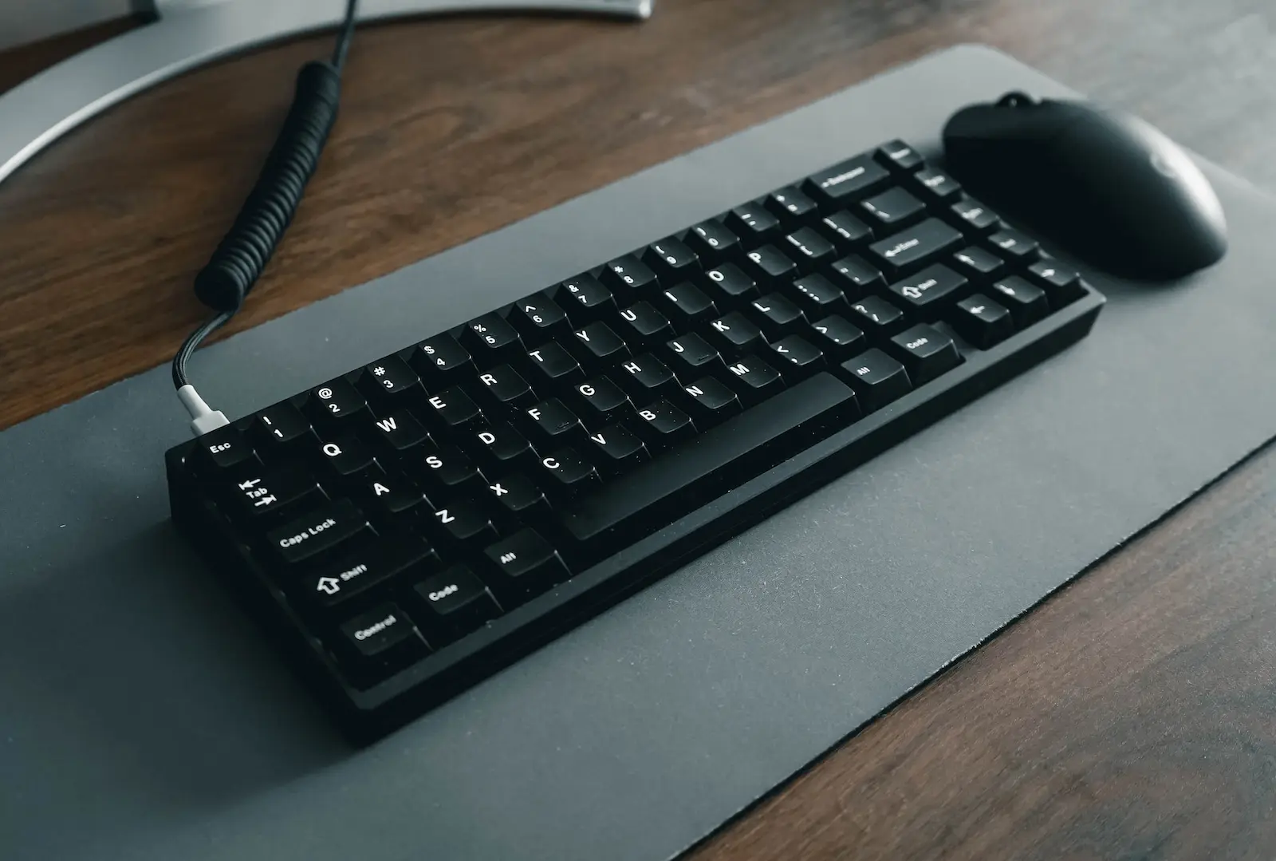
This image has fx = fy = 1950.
### What distance is there between the keyboard keycap seen at (x=711, y=463) and the black mechanical keyboard seen at (x=614, y=428), in mm? Roughly is fine.
32

### what's the real distance the black computer mouse seen at (x=1090, y=183) to the point at (x=1220, y=156)
(Unit: mm) Roughly is fine.
127

### What's the distance from my viewpoint to the black mechanical keyboard, in mm? Roughly is fine.
615

### Could you figure out which of the black computer mouse and the keyboard keycap seen at (x=711, y=463) is farther away?
black computer mouse

